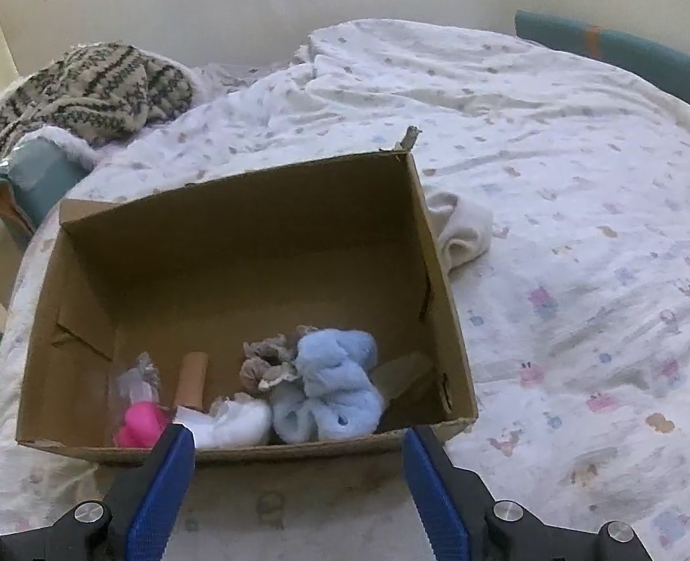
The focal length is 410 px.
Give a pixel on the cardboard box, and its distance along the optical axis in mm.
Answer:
(443, 297), 220 mm

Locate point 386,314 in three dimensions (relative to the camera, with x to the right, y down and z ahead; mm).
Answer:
(33, 27, 317)

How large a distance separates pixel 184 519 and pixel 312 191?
0.248 m

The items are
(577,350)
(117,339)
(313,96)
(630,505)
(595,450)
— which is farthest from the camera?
(313,96)

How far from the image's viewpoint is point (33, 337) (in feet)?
0.733

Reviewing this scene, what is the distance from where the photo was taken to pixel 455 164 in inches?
21.73

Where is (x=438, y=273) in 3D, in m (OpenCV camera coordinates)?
(0.053, -0.004, 0.225)

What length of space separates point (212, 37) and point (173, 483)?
1.769 metres

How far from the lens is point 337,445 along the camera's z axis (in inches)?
7.38

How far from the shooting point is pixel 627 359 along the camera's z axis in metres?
0.267

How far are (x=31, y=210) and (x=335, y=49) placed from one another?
1.078 meters

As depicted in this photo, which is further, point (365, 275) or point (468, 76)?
point (468, 76)

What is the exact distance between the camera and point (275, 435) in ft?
0.803

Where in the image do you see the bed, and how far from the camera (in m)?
(602, 240), 0.374 m

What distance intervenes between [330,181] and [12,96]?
1.266m

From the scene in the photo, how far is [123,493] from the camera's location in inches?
2.80

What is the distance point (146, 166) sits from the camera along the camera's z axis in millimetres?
704

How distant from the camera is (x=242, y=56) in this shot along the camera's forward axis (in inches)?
58.41

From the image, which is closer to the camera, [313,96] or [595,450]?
[595,450]
